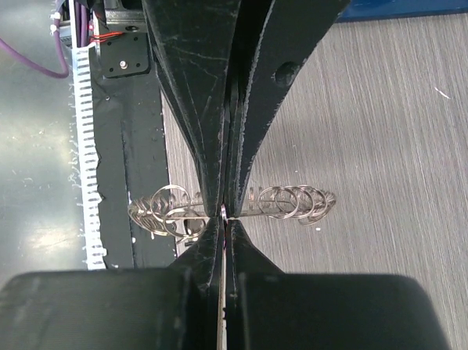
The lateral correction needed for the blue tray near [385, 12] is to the right.
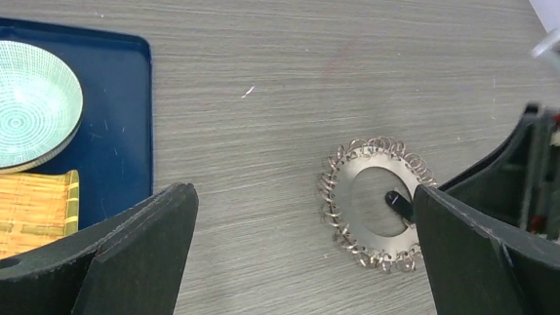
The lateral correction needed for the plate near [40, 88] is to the left.
